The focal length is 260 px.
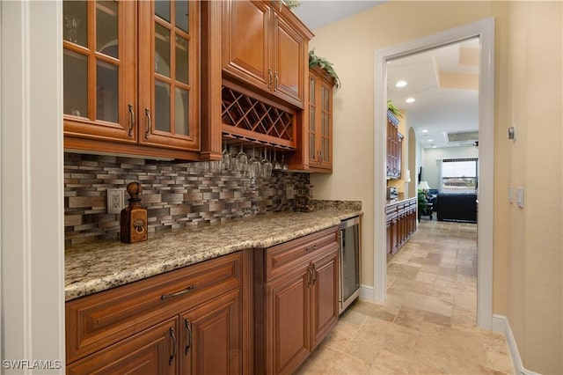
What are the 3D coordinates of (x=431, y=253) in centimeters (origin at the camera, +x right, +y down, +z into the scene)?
(257, 112, 443)

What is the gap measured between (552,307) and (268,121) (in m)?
2.03

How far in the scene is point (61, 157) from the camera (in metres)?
0.62

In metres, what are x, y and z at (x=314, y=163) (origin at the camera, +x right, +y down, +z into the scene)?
(0.32, -0.24, 2.54)

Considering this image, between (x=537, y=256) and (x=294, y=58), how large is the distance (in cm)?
204

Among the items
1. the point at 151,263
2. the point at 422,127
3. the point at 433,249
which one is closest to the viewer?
the point at 151,263

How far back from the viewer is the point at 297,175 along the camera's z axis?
2.95 m

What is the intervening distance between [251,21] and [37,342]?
1841 millimetres

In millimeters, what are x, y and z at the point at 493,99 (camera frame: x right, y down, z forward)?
(1706, -703, 2076)

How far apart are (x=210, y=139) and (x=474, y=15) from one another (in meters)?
2.44

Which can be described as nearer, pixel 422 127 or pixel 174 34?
pixel 174 34

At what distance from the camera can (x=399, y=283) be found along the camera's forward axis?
314 centimetres

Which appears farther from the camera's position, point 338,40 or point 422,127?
point 422,127

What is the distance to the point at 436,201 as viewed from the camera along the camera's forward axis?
8398 millimetres

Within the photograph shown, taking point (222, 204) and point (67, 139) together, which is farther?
point (222, 204)

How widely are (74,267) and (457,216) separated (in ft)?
30.5

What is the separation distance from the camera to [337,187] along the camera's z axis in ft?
9.36

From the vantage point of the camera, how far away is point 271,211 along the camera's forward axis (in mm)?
2541

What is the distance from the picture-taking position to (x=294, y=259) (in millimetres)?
1549

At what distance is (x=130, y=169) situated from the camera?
4.68 ft

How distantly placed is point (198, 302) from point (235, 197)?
111 centimetres

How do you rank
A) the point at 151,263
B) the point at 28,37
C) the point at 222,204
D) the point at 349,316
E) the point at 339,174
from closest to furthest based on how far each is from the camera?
1. the point at 28,37
2. the point at 151,263
3. the point at 222,204
4. the point at 349,316
5. the point at 339,174

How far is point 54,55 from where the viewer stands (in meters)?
0.60
